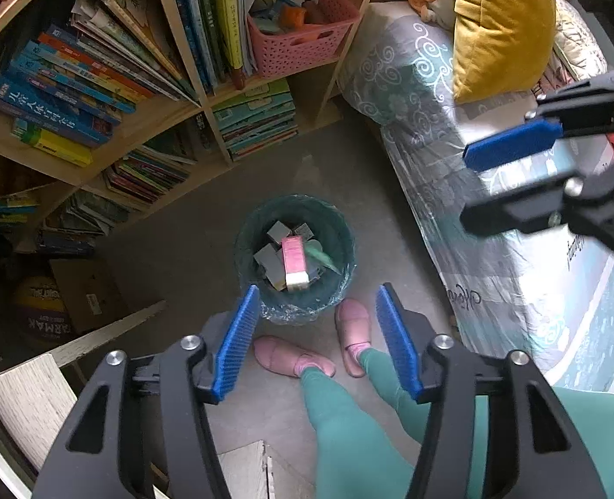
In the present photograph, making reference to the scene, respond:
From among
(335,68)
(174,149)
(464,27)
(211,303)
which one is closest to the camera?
(464,27)

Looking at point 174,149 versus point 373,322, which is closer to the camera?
point 174,149

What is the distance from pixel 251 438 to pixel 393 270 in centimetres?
75.9

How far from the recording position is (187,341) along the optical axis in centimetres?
8.5

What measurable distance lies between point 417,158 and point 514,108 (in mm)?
269

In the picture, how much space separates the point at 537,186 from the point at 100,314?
821mm

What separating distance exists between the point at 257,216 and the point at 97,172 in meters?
0.346

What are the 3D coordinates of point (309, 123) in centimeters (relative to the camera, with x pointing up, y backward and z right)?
(40.4, -79.5, 0.7)

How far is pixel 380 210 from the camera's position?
84.5 centimetres

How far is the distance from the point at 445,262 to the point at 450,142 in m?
0.359

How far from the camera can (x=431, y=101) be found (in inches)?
16.20

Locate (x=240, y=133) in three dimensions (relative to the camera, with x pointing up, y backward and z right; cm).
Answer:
(28.9, -61.6, -17.0)

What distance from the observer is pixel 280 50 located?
331mm

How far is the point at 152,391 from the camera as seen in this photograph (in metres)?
0.072

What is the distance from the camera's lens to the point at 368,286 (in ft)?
2.720

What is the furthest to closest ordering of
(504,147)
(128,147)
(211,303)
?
(211,303), (128,147), (504,147)

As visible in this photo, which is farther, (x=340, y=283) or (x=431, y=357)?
(x=340, y=283)

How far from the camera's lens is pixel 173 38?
0.232 m

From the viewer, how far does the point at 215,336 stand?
9.2 centimetres

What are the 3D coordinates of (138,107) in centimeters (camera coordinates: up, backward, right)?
(25.5, -37.5, -32.0)

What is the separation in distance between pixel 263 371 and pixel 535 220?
830 mm

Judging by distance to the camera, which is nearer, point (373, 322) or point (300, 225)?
point (300, 225)

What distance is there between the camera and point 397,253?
84.7cm
